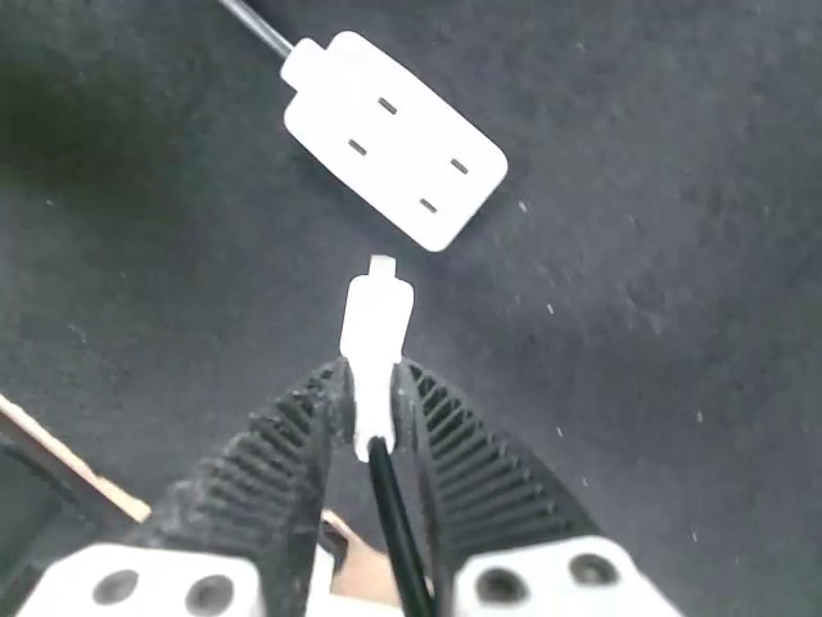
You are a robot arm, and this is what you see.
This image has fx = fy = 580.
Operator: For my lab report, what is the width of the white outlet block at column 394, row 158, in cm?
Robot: Looks like 3.2 cm.
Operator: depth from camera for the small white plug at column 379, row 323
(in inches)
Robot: That's 5.6 in.
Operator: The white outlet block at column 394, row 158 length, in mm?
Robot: It measures roughly 62 mm.
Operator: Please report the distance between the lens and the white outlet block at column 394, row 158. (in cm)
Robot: I'd say 15.4 cm.
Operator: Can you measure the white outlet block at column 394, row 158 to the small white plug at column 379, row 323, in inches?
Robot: It's about 1.7 in.
